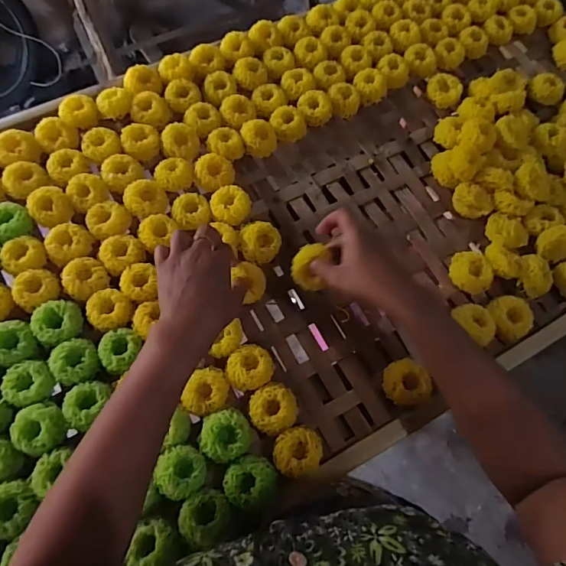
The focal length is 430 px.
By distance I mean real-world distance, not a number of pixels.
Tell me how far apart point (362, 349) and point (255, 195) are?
0.818ft

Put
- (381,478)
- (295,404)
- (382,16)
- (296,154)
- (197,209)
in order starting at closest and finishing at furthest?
(295,404)
(197,209)
(296,154)
(382,16)
(381,478)

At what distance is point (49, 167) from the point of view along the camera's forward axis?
0.559 meters

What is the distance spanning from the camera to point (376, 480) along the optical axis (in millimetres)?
1354

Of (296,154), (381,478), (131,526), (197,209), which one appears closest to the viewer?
(131,526)

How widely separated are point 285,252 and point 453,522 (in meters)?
1.170

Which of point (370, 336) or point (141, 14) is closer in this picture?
point (370, 336)

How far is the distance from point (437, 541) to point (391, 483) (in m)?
1.167

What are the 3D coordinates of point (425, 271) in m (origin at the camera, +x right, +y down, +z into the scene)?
(0.183, -0.014, 0.557)

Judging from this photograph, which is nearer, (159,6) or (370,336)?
(370,336)

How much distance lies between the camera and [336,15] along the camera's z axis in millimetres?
683

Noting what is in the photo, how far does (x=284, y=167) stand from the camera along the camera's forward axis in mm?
600

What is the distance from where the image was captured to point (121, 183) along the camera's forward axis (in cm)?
55.6

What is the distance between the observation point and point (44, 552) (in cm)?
30.4

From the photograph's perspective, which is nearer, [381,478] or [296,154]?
[296,154]

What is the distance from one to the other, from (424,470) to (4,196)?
1.336 meters

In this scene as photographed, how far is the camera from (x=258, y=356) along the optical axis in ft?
1.581

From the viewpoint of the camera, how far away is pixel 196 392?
463 millimetres

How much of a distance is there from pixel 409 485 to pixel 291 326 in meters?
1.090

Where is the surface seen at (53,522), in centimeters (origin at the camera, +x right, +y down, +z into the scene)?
(-16.7, 17.4, 31.6)

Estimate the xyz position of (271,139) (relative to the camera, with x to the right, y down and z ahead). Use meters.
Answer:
(-0.017, -0.200, 0.605)

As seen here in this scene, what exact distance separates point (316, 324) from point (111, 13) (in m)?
1.995

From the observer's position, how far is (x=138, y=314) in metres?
0.489
